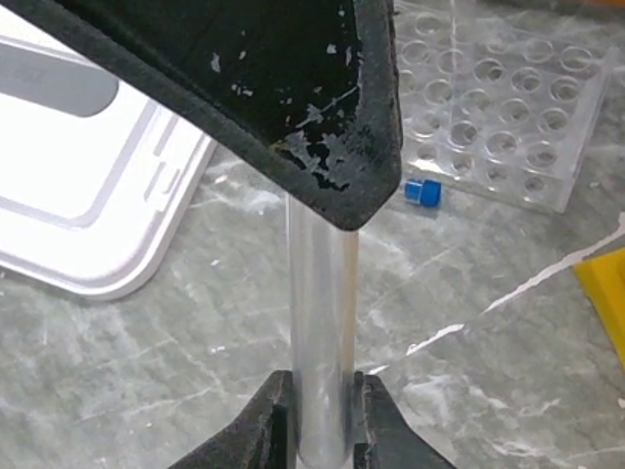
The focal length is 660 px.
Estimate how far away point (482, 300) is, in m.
0.32
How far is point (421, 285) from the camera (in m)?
0.33
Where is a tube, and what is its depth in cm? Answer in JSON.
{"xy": [321, 245], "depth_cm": 11.6}
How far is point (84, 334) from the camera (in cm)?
34.2
